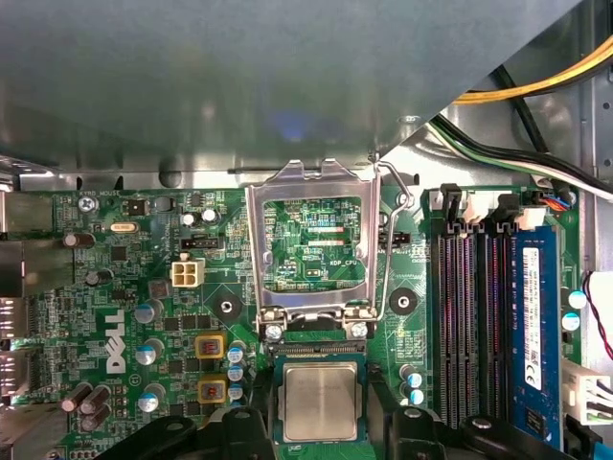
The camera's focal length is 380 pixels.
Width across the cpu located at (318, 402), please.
2.8cm
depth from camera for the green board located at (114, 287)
15.6cm
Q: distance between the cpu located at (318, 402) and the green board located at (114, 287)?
9.6cm
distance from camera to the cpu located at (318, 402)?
15.1cm
